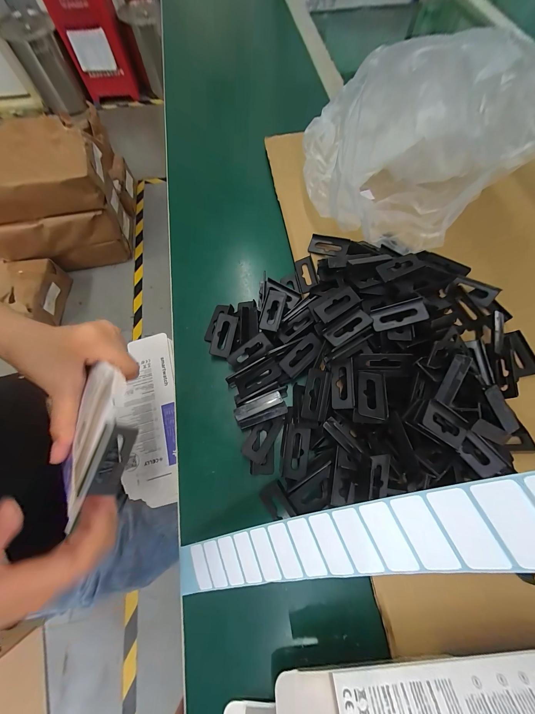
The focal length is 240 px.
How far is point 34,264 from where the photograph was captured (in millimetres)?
1087

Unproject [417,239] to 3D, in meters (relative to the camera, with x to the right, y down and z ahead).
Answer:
(0.178, -0.140, 0.289)

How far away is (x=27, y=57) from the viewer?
1581mm

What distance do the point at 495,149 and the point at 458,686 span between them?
0.386 metres

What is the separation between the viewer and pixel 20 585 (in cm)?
16.3

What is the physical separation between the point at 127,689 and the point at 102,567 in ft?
2.593

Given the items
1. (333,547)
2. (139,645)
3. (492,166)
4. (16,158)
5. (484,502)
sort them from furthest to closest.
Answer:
(16,158), (139,645), (492,166), (333,547), (484,502)

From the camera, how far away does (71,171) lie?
0.908m

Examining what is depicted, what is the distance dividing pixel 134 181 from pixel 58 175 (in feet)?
2.236

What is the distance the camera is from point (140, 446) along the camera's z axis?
35.5 centimetres

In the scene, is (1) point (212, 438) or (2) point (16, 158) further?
(2) point (16, 158)

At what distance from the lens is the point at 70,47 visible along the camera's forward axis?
5.396ft

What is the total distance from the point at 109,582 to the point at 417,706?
373 millimetres

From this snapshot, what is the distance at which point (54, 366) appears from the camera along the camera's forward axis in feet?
0.650

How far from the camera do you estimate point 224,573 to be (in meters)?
0.178

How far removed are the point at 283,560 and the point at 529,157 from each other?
34.9 centimetres

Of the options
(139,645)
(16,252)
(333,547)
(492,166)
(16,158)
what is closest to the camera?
(333,547)

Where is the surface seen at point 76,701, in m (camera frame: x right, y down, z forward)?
(-0.547, 0.988, 0.698)

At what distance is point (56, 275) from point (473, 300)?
1.509 m

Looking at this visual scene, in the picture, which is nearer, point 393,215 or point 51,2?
point 393,215

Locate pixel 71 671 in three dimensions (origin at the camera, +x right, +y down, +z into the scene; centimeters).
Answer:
(-57.8, 92.8, 71.8)

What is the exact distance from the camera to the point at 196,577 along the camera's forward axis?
0.191m
